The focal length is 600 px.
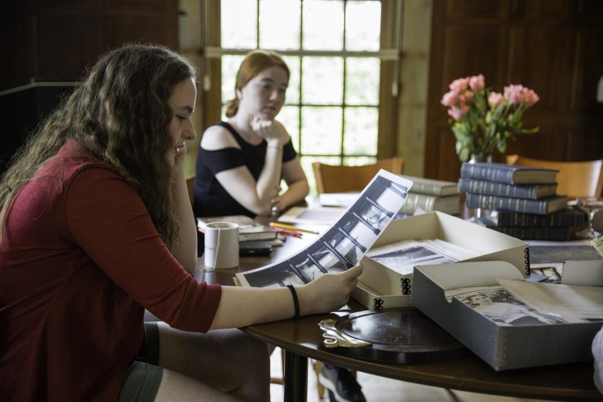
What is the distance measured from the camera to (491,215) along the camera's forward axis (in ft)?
5.79

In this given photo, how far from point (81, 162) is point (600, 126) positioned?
3.92 m

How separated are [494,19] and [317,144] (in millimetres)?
1454

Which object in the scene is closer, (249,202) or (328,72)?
(249,202)

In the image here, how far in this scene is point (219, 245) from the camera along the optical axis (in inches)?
52.9

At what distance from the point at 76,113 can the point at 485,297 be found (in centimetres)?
83

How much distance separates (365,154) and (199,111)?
1215 millimetres

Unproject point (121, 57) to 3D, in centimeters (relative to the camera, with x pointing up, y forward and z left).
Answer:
(28, 115, 34)

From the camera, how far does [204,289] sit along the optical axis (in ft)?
3.42

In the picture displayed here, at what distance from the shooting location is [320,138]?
4.28 meters

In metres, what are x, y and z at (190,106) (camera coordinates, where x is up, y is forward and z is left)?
(0.19, 1.19, 0.22)

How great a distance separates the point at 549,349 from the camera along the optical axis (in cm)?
81

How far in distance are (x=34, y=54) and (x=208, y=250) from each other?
3.13 m

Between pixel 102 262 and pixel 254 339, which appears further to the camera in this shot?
pixel 254 339

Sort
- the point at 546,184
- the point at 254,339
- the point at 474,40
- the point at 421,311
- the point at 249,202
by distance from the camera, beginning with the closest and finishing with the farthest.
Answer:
1. the point at 421,311
2. the point at 254,339
3. the point at 546,184
4. the point at 249,202
5. the point at 474,40

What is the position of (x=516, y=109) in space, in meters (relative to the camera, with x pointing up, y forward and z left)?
(0.39, 2.53, -0.91)

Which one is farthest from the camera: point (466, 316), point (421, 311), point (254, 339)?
point (254, 339)

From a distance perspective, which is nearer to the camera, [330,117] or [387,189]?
[387,189]

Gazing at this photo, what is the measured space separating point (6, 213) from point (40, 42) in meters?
3.22

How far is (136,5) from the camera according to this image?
12.7 ft

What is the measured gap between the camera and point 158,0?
12.7 feet

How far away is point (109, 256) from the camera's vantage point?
988mm

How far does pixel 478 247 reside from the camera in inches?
48.8
